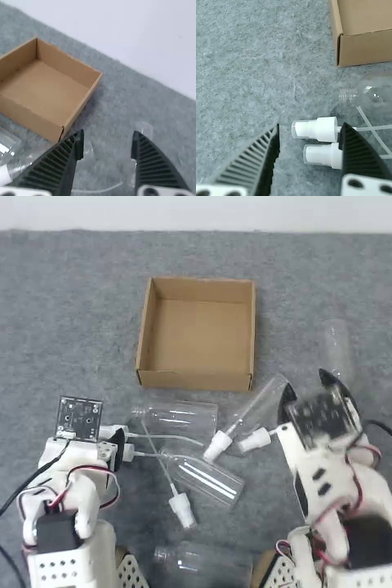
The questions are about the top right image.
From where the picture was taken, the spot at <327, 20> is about 23.7 cm away.
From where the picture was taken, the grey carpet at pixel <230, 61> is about 24.9 cm away.
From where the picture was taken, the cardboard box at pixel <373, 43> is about 16.8 cm away.
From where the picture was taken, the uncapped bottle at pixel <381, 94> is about 16.8 cm away.
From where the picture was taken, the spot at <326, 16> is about 24.0 cm away.
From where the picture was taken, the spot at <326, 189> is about 16.3 cm away.
